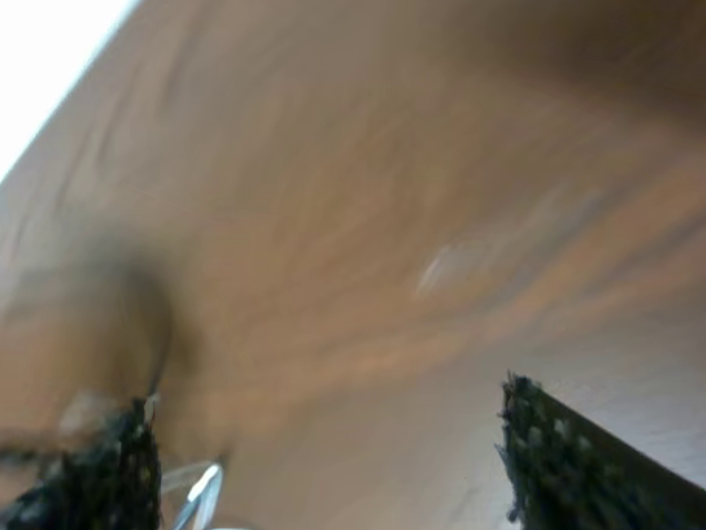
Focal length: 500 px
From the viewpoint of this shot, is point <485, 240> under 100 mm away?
no
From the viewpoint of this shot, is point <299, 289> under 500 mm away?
yes
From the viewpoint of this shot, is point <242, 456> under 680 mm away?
yes
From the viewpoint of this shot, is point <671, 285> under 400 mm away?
yes
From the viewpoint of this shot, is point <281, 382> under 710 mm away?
yes
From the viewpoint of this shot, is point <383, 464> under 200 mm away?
no
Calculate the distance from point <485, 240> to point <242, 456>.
~214 mm
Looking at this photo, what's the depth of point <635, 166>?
~196 mm
